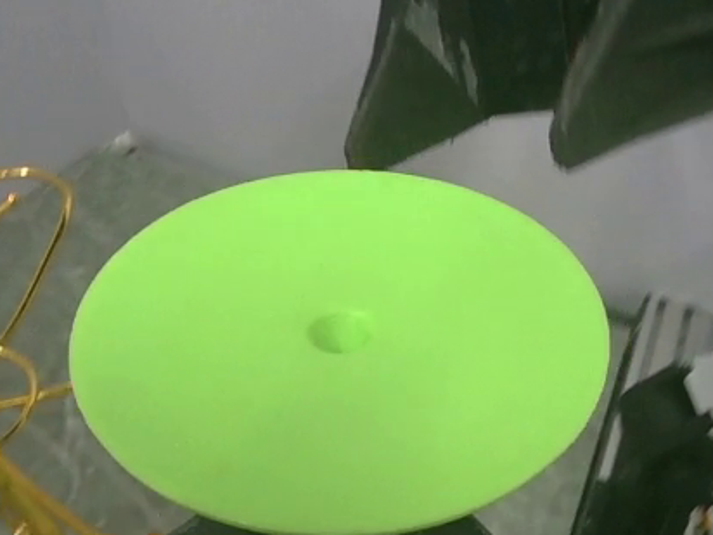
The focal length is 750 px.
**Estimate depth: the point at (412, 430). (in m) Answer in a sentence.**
Its depth is about 0.090 metres.

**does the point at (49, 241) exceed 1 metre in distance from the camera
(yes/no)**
No

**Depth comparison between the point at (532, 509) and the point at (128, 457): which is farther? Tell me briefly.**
Probably the point at (532, 509).

